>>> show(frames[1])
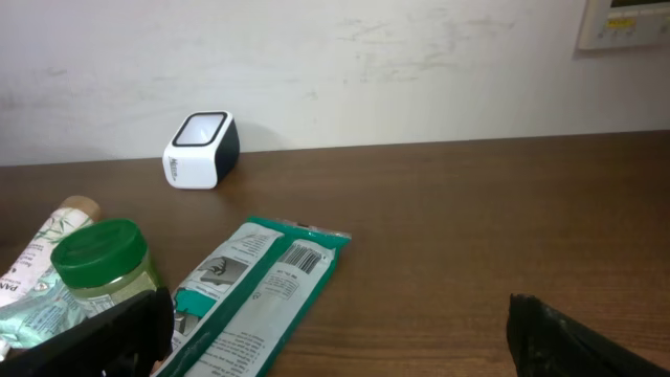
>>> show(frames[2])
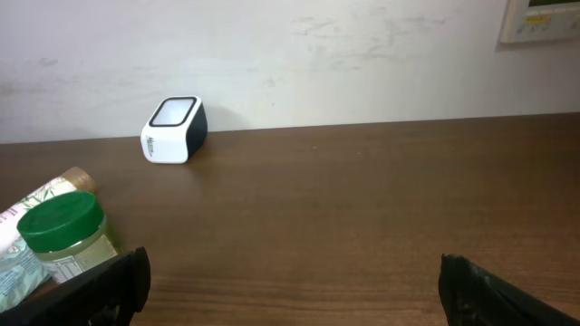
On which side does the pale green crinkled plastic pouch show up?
left
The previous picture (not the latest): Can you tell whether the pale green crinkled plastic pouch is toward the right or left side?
left
